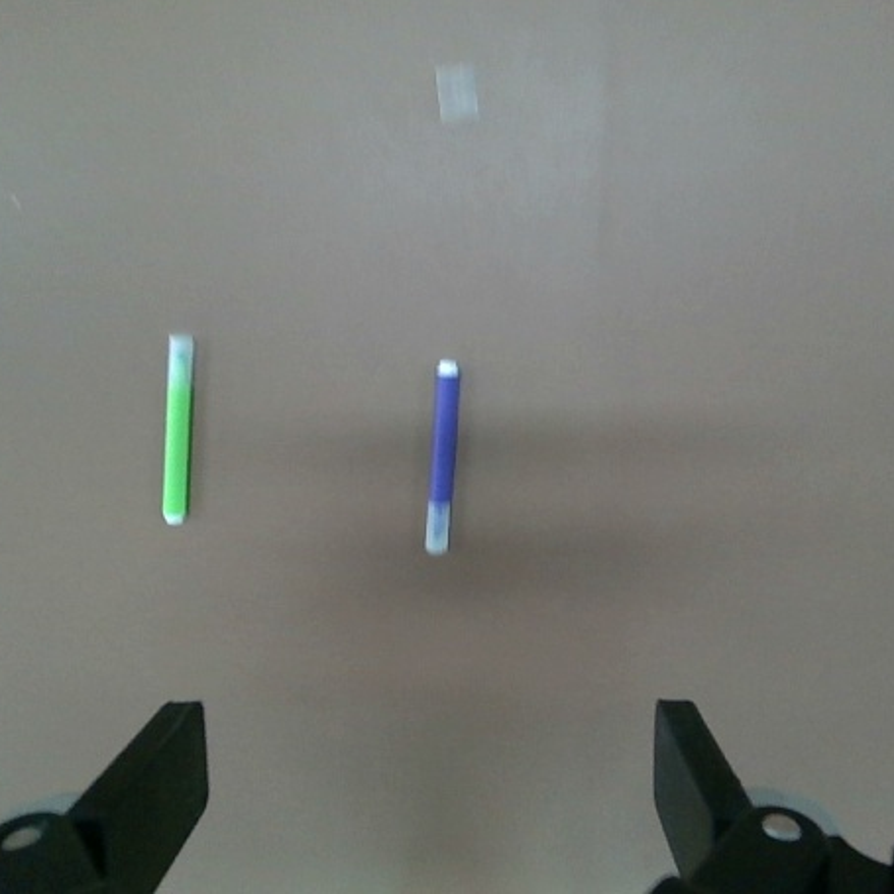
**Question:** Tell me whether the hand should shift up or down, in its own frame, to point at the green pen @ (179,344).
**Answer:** Up

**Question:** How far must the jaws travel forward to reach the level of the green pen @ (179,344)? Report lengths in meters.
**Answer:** Around 0.363 m

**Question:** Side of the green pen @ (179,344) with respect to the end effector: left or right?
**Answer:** Left

